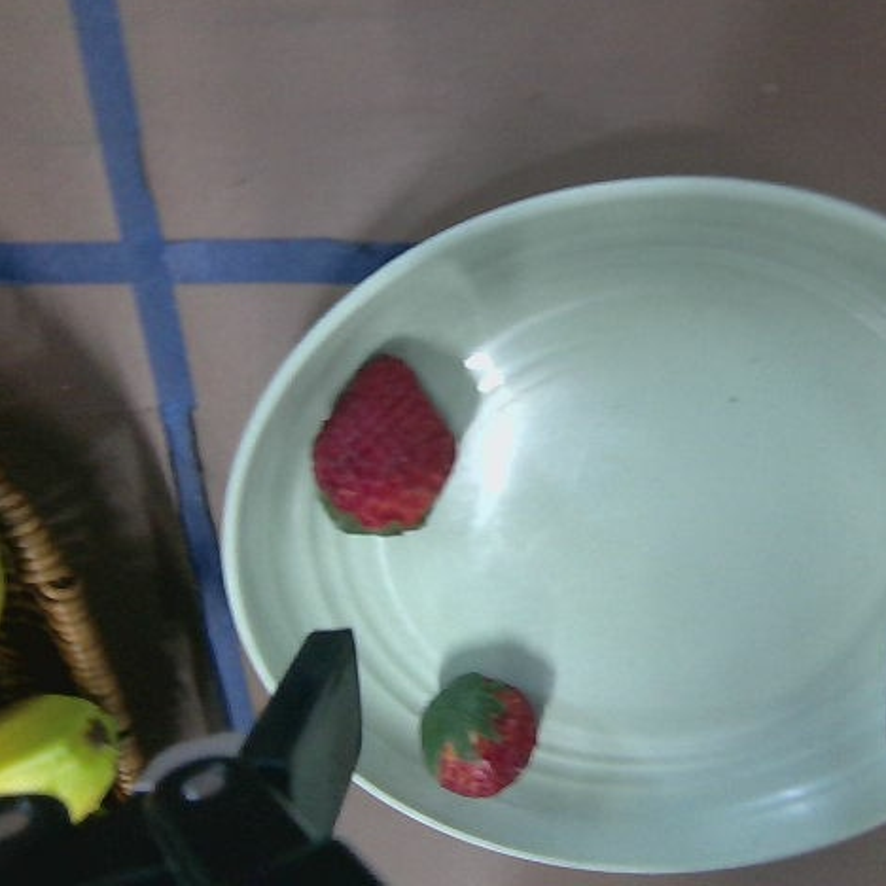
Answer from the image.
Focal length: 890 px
Query: What distance along the pointing axis separates the jaws from the plate at [767, 436]?
Result: 5.2 centimeters from the fingertips.
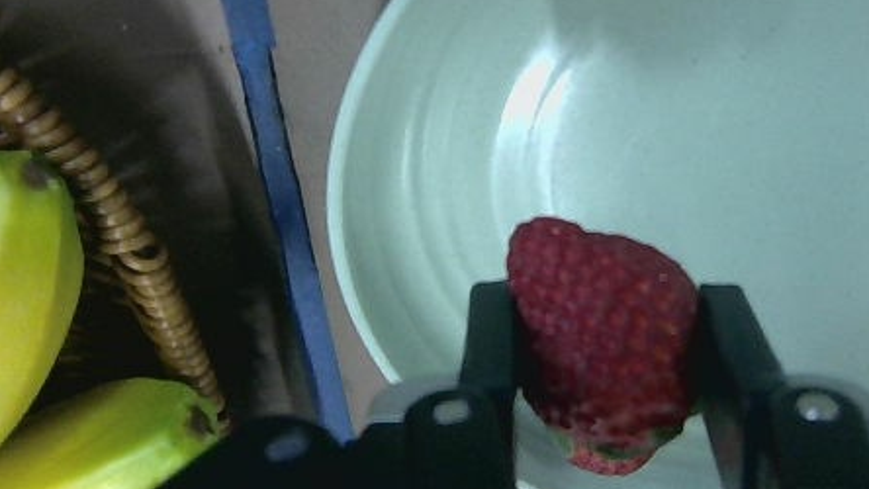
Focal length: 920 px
Query: What distance along the pointing axis separates the jaws from the plate at [801, 26]?
Result: 2.9 centimeters from the fingertips.
